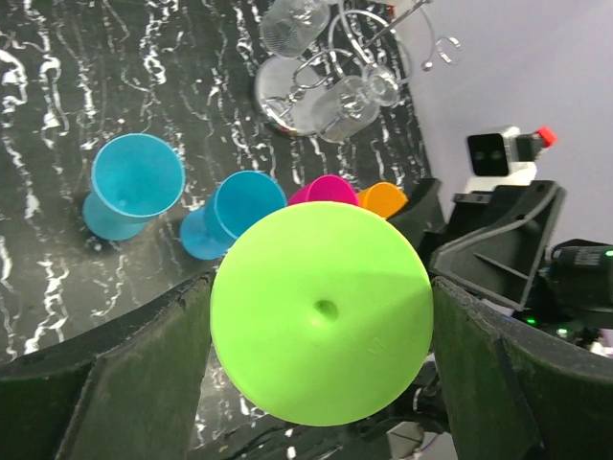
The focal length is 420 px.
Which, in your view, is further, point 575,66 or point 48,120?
point 575,66

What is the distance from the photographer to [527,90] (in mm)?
723

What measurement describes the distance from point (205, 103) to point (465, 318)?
0.60 meters

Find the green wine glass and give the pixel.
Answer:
(322, 311)

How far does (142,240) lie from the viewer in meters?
0.55

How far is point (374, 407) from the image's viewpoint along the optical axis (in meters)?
0.13

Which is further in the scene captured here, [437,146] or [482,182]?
[437,146]

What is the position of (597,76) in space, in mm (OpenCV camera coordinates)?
(463, -244, 631)

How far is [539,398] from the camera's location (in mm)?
68

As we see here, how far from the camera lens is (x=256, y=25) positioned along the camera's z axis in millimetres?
711

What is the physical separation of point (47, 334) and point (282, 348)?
0.46m

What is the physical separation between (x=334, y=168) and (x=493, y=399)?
2.210ft

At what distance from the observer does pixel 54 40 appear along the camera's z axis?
0.54 m

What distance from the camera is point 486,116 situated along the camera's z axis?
79.5 cm

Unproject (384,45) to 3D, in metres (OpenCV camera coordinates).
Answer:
(0.168, -0.394, 0.880)

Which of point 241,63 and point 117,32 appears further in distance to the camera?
point 241,63

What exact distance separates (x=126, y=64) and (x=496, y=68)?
0.64 metres

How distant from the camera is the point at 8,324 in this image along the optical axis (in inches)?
18.30
